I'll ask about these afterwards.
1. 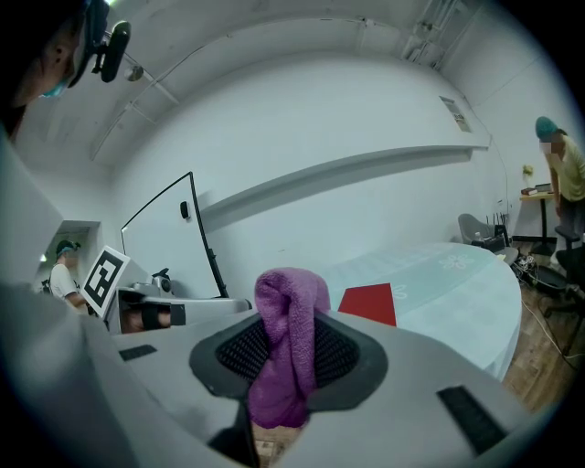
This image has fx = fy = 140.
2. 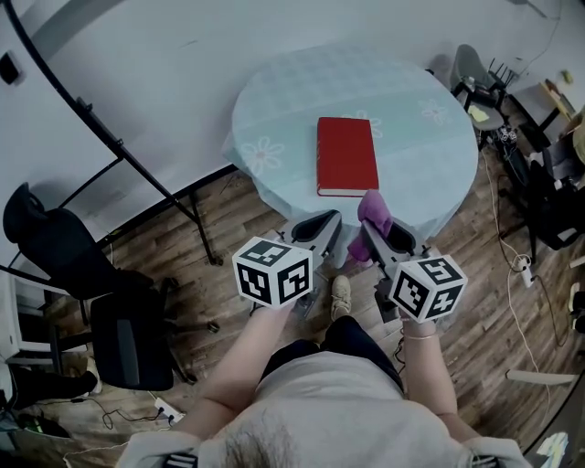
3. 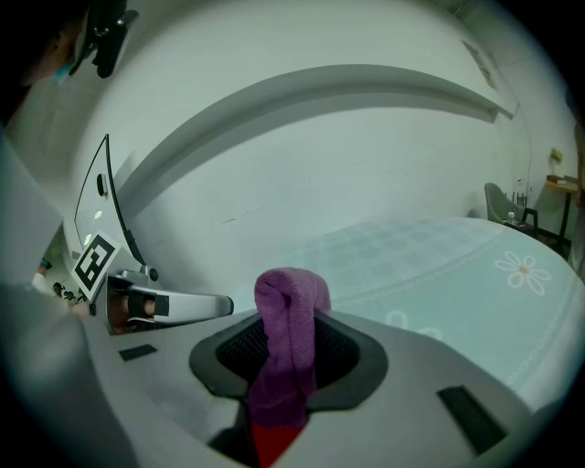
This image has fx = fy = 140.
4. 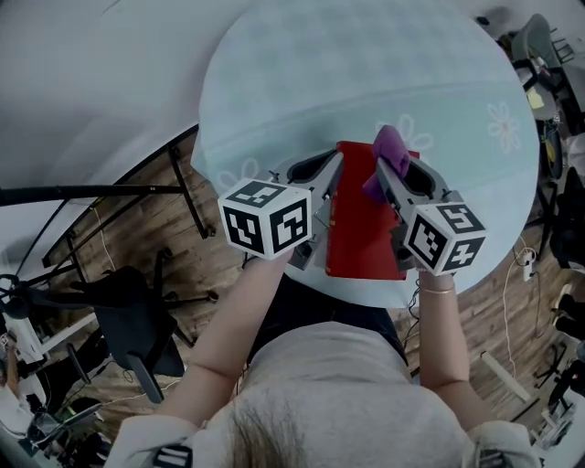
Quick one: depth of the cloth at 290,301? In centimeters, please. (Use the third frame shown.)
~8.2 cm
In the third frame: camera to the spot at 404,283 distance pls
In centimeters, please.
~23.4 cm
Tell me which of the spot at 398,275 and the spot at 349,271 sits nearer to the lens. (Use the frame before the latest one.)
The spot at 398,275
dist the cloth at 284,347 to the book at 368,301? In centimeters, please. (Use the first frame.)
~39.2 cm
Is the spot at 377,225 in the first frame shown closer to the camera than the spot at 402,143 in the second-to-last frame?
No
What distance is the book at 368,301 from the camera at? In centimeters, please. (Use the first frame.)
~36.8 cm
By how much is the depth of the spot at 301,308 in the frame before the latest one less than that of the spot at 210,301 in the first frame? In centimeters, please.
3.4 cm
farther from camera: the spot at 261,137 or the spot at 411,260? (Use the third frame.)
The spot at 261,137
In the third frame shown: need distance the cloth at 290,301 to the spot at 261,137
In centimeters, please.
~69.9 cm
